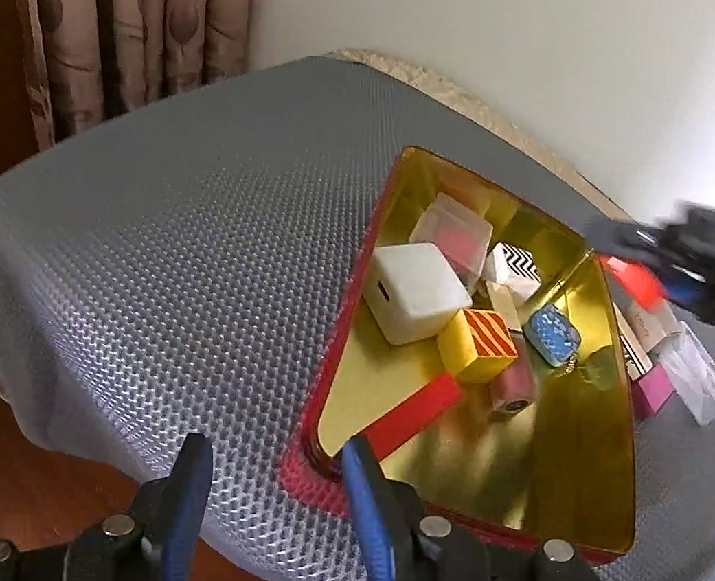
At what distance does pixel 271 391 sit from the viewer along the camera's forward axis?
7.82 inches

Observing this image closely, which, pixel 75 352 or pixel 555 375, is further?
pixel 555 375

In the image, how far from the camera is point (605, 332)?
253 millimetres

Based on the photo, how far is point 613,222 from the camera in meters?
0.186

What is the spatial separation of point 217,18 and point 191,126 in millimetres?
464

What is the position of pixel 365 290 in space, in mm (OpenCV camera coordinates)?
(4, 0, 238)

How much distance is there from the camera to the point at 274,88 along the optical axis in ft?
1.355

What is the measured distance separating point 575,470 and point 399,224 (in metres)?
0.204

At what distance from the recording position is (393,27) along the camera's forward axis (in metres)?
0.574

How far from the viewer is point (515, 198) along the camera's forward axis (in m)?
0.297

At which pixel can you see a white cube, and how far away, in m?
(414, 290), 0.224 m

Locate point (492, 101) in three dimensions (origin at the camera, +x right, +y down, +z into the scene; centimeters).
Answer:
(21.4, -28.3, 57.0)

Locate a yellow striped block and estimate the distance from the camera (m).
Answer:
[477,341], 0.216 m

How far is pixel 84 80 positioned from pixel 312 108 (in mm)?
391

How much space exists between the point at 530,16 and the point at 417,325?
51.2 centimetres

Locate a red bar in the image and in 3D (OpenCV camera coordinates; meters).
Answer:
(417,413), at (0.027, 0.052, 0.176)

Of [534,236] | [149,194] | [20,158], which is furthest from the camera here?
[20,158]

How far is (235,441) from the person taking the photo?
0.588 ft

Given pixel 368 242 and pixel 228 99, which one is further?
pixel 228 99

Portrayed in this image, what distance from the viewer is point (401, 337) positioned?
0.744ft
